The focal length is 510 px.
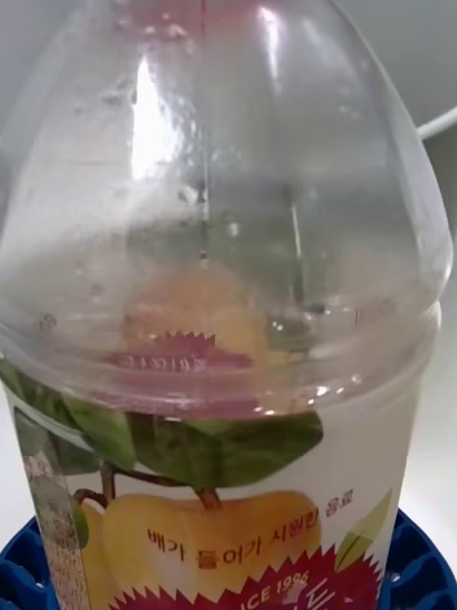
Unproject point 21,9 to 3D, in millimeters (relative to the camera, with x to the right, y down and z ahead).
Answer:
(-305, -434, 759)

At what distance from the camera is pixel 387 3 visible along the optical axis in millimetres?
342

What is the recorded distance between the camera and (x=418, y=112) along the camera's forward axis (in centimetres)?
37.7

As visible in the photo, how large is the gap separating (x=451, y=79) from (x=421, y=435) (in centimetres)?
24.2

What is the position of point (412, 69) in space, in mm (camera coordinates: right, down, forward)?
(126, -161, 360)

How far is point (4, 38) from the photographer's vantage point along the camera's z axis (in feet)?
2.499

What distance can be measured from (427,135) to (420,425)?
0.229 m

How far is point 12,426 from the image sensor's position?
0.447 m

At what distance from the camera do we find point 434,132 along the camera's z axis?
0.219 m

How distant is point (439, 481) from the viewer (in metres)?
0.346

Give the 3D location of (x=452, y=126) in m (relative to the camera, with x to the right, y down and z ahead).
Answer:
(0.097, -0.077, 0.225)

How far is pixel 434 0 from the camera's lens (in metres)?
0.321

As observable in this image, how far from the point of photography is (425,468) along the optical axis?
0.353 meters

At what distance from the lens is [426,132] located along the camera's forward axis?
0.715 ft
